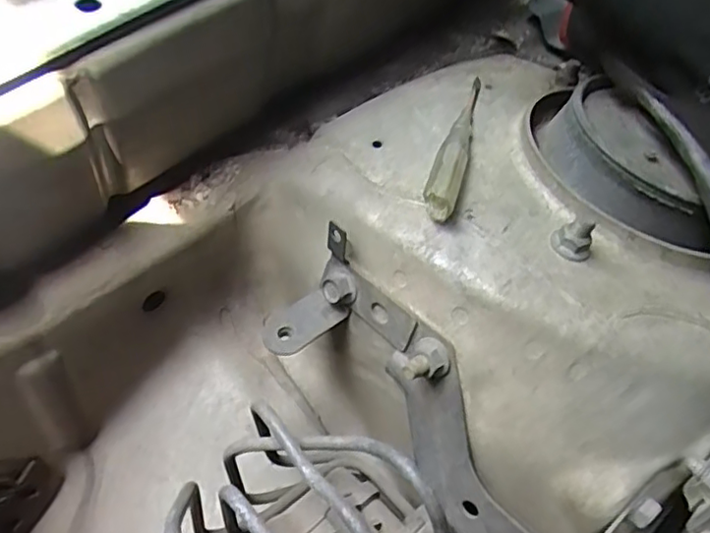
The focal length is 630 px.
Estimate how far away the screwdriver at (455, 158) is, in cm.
28.3
